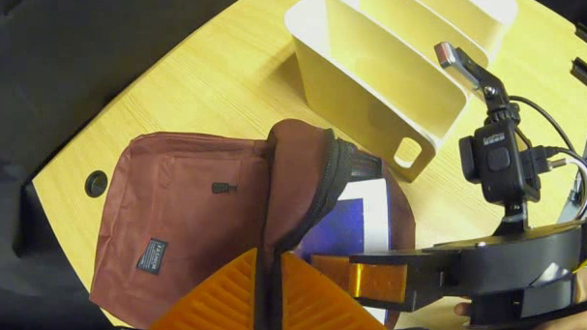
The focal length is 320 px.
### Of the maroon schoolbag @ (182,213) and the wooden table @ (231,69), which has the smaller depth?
Looks like the maroon schoolbag.

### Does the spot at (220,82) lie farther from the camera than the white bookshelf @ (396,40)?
yes

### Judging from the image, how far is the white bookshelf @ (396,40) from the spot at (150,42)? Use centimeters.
About 42.6 cm apart.

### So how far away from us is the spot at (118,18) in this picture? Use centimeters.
Somewhere near 37.7 cm.

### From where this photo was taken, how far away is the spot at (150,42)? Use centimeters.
Approximately 48.2 cm.

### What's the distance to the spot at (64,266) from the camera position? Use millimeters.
Maybe 491 mm.

